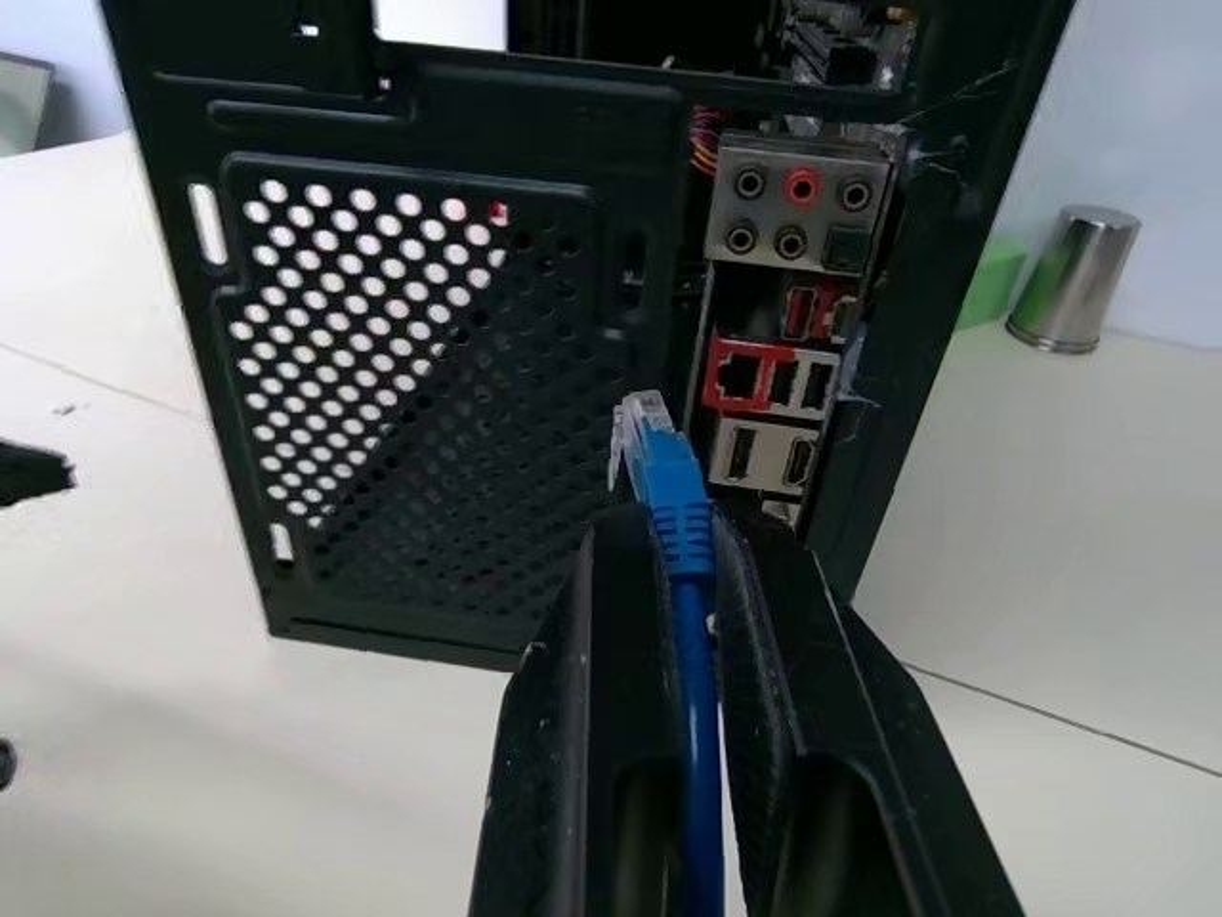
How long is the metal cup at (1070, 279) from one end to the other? ~4 inches
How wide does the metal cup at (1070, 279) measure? ~2 inches
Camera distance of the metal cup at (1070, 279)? ~19 inches
